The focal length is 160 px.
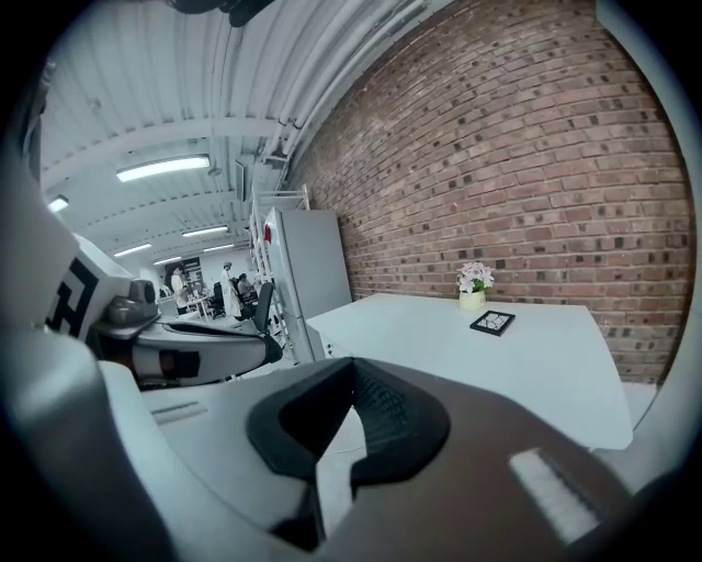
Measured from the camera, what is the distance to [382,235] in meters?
1.113

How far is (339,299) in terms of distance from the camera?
4.607 ft

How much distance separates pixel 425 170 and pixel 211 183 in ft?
10.672

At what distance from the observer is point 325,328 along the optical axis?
0.778m

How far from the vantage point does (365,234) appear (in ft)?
4.069

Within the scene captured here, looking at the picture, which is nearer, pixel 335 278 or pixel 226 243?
pixel 335 278

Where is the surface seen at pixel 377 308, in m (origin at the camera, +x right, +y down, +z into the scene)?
(0.133, 0.172, 0.909)

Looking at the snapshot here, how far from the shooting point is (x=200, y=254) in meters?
3.365

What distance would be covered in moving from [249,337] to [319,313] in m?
1.212

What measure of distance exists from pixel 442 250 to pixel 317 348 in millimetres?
1124

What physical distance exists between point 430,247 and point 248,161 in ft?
8.304

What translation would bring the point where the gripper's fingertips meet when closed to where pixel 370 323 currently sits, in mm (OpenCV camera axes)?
(81, 154, 635)

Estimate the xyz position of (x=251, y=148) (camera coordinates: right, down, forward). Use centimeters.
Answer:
(-137.4, -173.8, 168.3)

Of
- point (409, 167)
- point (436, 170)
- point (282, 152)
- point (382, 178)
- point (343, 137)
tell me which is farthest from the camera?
point (282, 152)

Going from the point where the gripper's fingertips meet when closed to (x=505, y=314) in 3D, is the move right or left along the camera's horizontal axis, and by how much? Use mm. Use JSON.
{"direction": "right", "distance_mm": 553}

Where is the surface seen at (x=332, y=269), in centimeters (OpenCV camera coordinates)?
(-17.5, -7.1, 136.5)

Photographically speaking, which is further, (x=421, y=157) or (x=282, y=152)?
(x=282, y=152)

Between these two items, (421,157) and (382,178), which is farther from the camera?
(382,178)

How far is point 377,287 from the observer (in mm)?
1266

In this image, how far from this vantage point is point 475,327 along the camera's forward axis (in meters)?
0.464

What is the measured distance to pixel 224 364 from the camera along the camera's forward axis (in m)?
0.085

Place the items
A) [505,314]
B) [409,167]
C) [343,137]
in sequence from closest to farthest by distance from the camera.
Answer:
[505,314] → [409,167] → [343,137]

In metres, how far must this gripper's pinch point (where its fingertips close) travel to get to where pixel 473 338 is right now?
0.508

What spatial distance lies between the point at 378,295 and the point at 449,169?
2.889 ft

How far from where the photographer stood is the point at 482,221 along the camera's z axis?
61.0 centimetres

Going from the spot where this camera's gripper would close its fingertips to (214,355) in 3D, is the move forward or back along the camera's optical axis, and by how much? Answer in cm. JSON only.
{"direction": "back", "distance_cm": 2.6}

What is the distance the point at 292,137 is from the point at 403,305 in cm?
195.0
